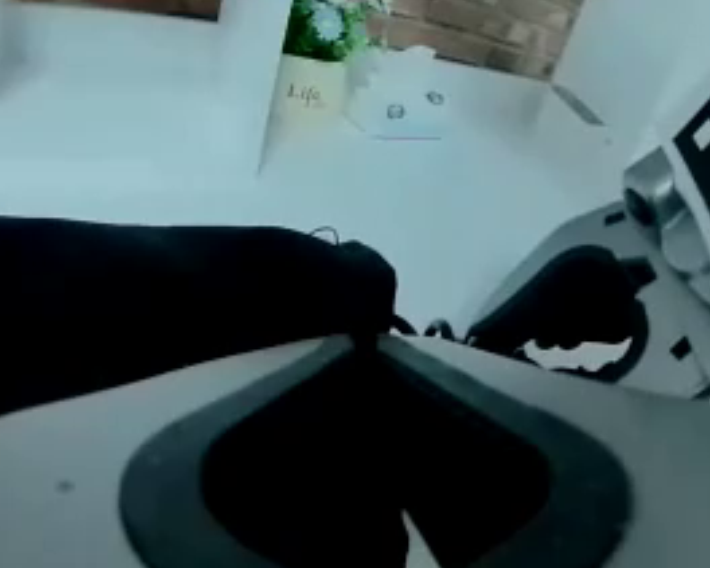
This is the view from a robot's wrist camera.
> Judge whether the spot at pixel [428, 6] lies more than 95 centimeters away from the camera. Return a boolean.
false
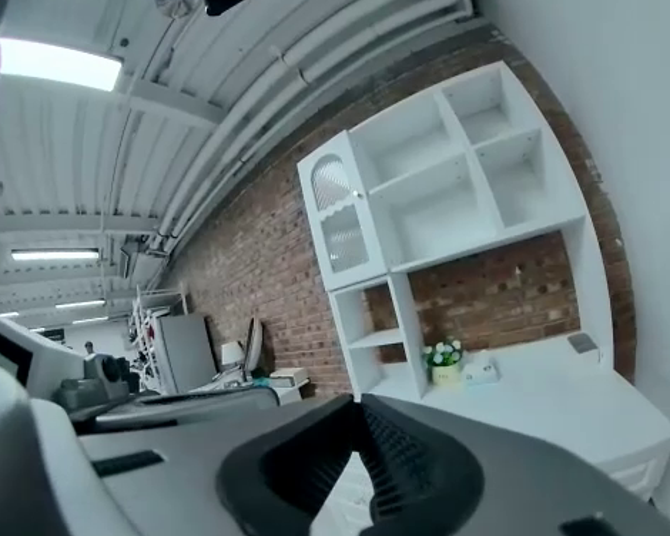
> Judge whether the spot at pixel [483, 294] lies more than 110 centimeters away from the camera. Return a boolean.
false
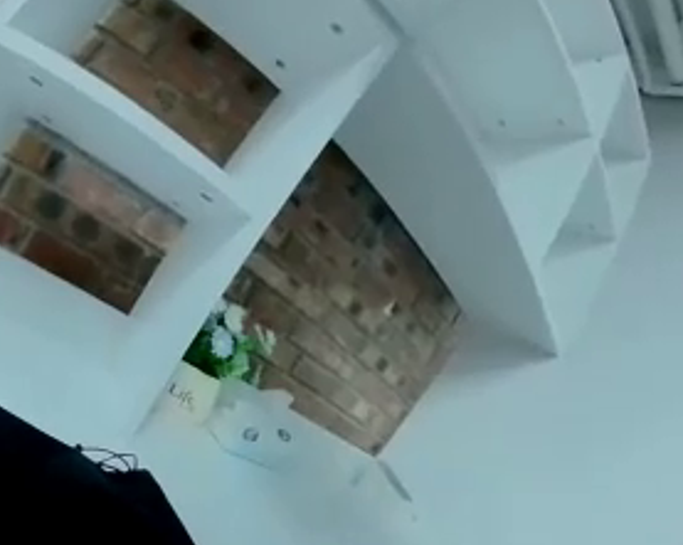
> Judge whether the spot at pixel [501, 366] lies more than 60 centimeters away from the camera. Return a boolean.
true
